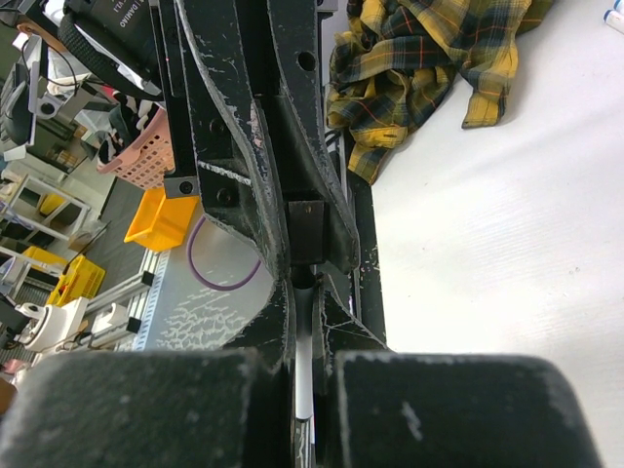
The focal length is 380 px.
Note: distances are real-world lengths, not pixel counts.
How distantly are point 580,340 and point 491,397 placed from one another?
34.4 centimetres

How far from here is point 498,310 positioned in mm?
353

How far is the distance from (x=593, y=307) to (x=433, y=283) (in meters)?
0.142

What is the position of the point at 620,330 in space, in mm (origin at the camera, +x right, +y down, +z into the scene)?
(238, 73, 290)

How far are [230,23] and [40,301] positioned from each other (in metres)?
4.124

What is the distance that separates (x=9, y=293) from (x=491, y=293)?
3.725 metres

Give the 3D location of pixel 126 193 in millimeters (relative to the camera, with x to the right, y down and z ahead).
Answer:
(-2006, -451, 4094)

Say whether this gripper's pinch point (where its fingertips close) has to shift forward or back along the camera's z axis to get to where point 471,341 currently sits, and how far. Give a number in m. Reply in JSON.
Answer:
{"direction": "forward", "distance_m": 0.206}

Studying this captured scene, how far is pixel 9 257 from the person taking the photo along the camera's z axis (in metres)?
3.171

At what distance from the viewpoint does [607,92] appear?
0.385 m

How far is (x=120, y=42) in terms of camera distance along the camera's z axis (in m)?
0.197

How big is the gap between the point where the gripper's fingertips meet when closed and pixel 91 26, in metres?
0.173

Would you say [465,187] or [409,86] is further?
[409,86]

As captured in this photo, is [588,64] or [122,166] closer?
[588,64]

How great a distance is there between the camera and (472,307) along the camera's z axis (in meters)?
0.371

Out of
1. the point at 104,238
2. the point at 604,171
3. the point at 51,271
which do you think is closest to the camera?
the point at 604,171

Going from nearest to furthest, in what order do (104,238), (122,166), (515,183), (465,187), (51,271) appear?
(515,183) → (465,187) → (122,166) → (51,271) → (104,238)

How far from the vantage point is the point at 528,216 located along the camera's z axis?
377 mm

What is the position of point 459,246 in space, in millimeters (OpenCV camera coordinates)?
(160, 12, 411)

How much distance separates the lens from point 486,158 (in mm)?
441

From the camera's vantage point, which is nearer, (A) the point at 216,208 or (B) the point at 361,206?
(A) the point at 216,208

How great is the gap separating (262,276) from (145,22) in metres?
0.434

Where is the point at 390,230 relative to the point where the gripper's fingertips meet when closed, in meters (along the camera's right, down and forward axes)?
(0.101, -0.023, 0.333)

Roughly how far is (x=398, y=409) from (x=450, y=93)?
1.871 feet

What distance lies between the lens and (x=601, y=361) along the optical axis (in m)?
0.289

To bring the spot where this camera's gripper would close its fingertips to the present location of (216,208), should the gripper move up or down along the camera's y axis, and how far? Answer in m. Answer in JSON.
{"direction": "up", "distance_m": 0.028}

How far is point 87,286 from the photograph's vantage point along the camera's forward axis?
3.211m
